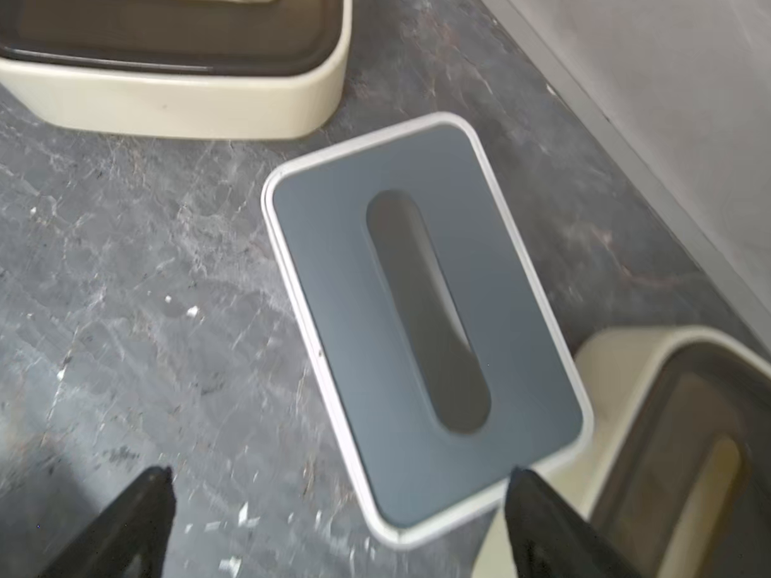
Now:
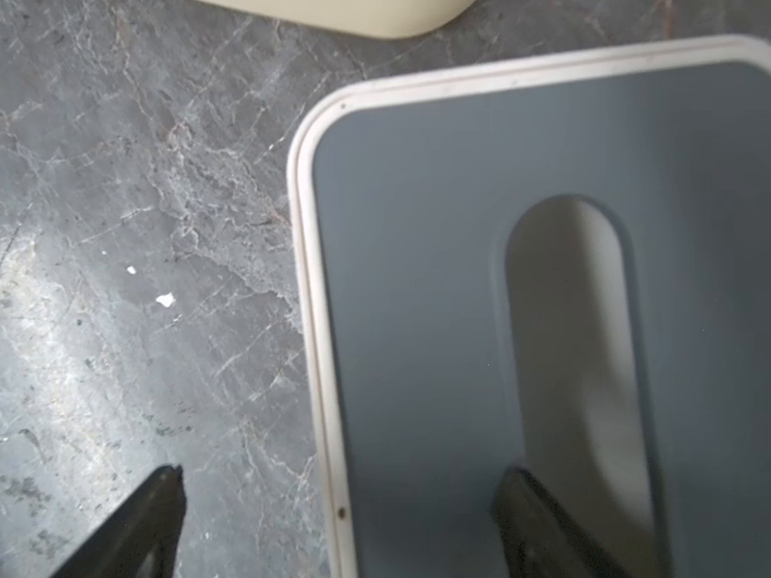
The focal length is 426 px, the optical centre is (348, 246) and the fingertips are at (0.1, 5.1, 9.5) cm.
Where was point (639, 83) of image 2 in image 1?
[407, 140]
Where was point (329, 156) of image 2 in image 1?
[279, 198]
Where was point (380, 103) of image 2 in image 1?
[298, 169]
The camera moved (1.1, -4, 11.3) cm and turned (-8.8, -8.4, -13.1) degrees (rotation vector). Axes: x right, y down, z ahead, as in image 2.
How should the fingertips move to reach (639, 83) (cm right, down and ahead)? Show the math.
Match in image 1: (407, 140)
Lens distortion: small
Corrected for the turn = (407, 140) rotated by (8.8, 8.4, 13.1) degrees = (510, 88)
Parallax in x = 510 − 639 = -129 px
Pixels from centre = 510 − 348 = 162 px
Depth = (focal length × move right − pixels from centre × move ahead) / parallax = (426 × 1.1 − 162 × 11.3) / (-129) = (468.6 − 1830.6) / (-129) = -1362 / (-129) = 10.6 cm
Right of the camera ≈ 7.3 cm
Down from the camera ≈ -3.8 cm
From the fingertips = (right, down, depth) − fingertips = (7.3, -3.8, 10.6) − (0.1, 5.1, 9.5) = (7.2, -8.9, 1.1) cm
Would closing now pinch that exact spot? no
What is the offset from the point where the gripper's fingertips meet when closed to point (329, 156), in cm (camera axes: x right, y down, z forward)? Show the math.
Match in image 1: (279, 198)
Lens distortion: small, but non-square pixels can throw off triangulation
Depth ≈ 9.7 cm
Right of the camera = (x − centre x) × depth / focal length = (329 − 348) × 9.7 / 426 = -0.4 cm
Down from the camera = (y − centre y) × depth / focal length = (156 − 246) × 9.7 / 426 = -2.0 cm
From the fingertips = (right, down, depth) − fingertips = (-0.4, -2.0, 9.7) − (0.1, 5.1, 9.5) = (-0.5, -7.1, 0.2) cm
Would closing now pinch that exact spot? no
